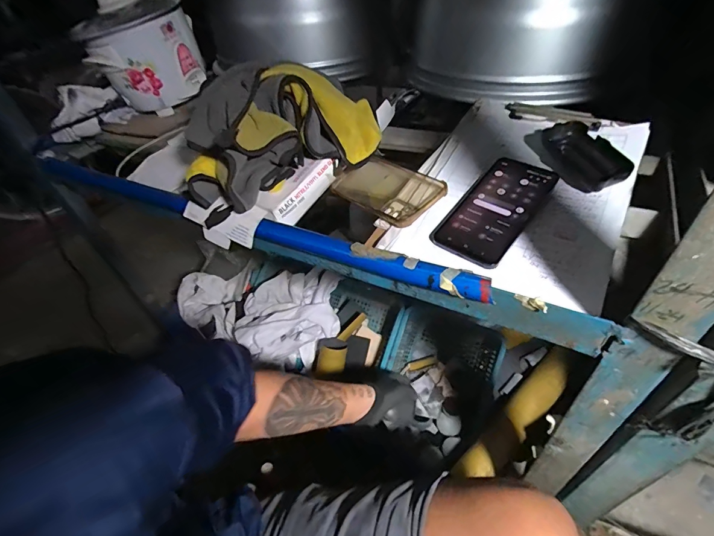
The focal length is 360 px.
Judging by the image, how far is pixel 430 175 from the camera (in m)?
0.48

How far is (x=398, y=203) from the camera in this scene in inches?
17.98

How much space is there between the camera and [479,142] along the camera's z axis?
0.50m

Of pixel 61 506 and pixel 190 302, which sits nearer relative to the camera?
pixel 61 506

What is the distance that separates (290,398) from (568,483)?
1.297 feet

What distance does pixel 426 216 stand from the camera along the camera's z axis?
1.423 ft

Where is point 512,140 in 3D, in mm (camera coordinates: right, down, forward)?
(211, -173, 484)

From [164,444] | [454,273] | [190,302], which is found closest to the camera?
[164,444]

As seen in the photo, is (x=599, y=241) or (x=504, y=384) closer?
(x=599, y=241)

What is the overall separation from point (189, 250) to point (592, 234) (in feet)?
5.45

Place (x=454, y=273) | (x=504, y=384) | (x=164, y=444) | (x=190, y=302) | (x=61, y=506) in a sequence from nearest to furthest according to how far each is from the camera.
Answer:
(x=61, y=506), (x=164, y=444), (x=454, y=273), (x=504, y=384), (x=190, y=302)

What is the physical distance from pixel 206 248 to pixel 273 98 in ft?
2.60

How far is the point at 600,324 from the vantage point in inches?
11.56

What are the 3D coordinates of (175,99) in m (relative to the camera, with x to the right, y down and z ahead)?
(-0.366, -0.339, 0.722)

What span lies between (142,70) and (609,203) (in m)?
0.77

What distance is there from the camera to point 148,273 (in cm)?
164.6

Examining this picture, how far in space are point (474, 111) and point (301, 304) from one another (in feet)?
1.97

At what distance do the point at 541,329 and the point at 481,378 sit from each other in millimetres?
526

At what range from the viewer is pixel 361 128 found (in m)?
0.49

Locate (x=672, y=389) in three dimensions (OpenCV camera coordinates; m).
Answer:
(0.264, 0.101, 0.299)

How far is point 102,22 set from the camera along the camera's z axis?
25.01 inches

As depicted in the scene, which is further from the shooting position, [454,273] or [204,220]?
[204,220]

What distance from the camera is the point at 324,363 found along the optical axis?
0.82 m
